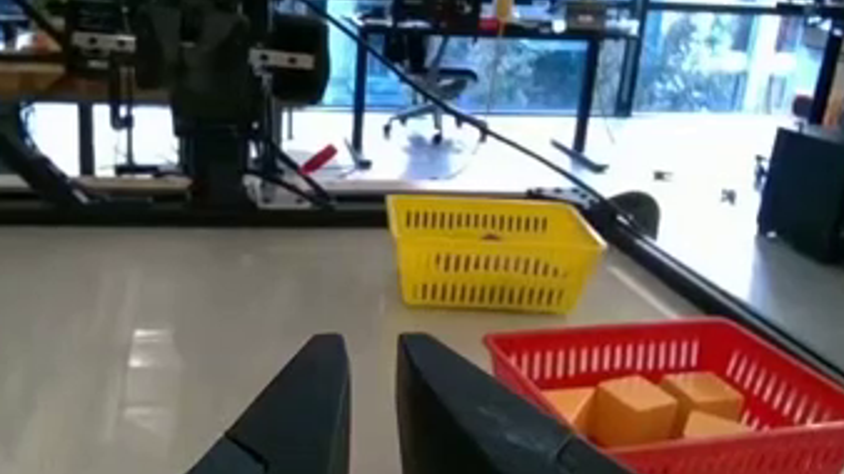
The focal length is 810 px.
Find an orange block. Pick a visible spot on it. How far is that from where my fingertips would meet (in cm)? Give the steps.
Where the fingertips would meet: pixel (392, 380), depth ≈ 10.9 cm
Orange block: pixel (635, 407), depth ≈ 40.0 cm
Ahead = object depth − fingertip depth = 40.0 − 10.9 = 29.1 cm
Right of the fingertips ≈ 14.9 cm
Down from the fingertips ≈ 6.4 cm
Distance = √(ahead² + right² + down²) = √(29.1² + 14.9² + 6.4²) = 33.3 cm
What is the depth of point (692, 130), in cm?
453.3
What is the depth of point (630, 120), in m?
4.681
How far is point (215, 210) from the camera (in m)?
0.752
